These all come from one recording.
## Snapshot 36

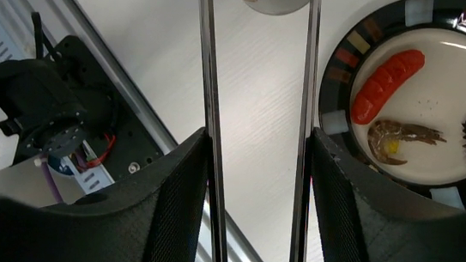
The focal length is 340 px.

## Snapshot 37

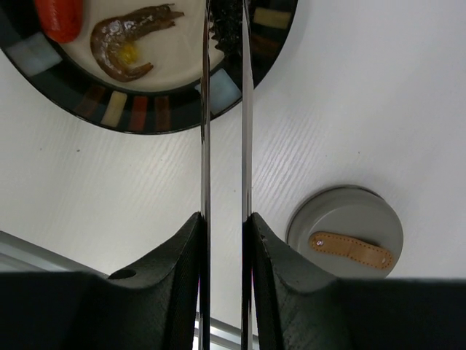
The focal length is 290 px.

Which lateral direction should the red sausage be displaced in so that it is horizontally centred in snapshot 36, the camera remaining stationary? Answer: left
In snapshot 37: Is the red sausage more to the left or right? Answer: left
